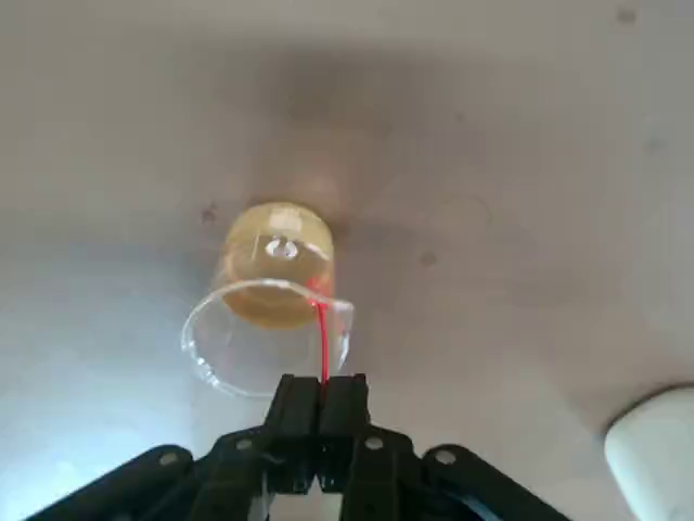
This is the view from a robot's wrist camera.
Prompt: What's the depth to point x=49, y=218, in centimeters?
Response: roughly 26.0 centimeters

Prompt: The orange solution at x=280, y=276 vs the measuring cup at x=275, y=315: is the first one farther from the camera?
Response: no

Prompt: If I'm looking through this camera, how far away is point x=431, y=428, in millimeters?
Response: roughly 392 millimeters

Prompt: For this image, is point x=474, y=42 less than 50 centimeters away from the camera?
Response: yes

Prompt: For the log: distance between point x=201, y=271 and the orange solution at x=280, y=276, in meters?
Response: roughly 0.112 meters

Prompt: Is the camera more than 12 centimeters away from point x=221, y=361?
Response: yes

